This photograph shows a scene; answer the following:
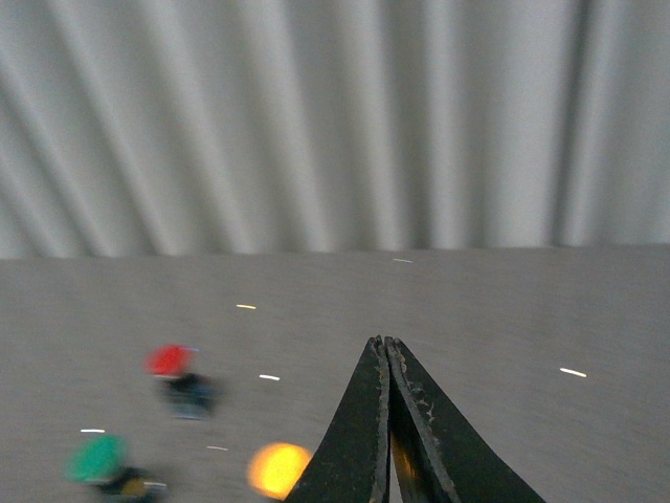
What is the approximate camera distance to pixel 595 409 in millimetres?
365

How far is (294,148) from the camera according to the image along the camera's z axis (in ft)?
1.963

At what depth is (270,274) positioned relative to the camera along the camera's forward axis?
2.100 ft

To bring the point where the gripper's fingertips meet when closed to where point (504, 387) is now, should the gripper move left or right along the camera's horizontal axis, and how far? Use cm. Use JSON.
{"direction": "right", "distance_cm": 15.5}

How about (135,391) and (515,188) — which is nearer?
(135,391)

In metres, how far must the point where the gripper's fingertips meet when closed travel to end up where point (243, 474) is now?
0.328

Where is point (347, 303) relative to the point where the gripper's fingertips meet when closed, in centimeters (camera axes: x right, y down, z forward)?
(0.7, 3.9, 45.0)

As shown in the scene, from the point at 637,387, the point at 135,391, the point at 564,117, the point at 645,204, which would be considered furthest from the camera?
the point at 645,204

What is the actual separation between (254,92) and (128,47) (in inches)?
6.92

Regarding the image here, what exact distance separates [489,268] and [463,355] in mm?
169

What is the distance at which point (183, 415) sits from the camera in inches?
16.83

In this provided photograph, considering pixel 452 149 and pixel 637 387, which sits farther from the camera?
pixel 452 149

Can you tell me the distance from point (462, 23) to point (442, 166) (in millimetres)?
171

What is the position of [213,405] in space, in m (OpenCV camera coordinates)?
(-0.129, 0.157, 0.439)

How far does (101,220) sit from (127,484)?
0.506 meters

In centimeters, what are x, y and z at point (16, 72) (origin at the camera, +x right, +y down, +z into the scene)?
(-44.6, -25.7, 57.8)

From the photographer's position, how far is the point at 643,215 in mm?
559

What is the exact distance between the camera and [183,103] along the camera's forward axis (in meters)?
0.585

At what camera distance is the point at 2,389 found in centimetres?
51.3

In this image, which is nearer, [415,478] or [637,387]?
[415,478]

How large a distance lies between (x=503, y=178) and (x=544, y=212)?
0.074 metres

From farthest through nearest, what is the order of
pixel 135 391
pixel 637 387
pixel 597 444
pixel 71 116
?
pixel 71 116
pixel 135 391
pixel 637 387
pixel 597 444

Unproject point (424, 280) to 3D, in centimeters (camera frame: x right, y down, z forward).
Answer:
(12.1, 3.2, 56.7)

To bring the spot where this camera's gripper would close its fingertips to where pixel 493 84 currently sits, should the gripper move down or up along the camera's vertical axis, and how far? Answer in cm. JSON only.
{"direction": "up", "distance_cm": 23.5}

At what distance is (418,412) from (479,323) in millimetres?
439

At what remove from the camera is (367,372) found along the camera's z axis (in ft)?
0.273

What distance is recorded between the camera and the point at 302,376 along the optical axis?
0.454 m
